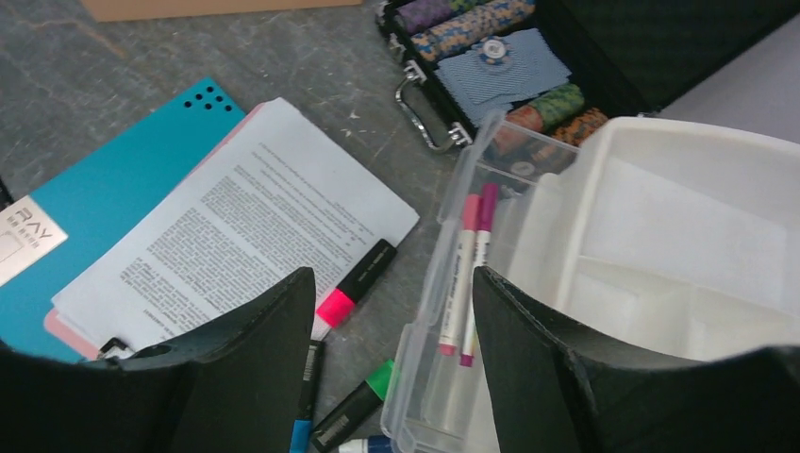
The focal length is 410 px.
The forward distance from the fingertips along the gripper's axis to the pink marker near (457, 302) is six centimetres.
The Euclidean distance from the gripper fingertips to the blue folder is forty centimetres.
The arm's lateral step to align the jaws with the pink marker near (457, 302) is four centimetres to the right.
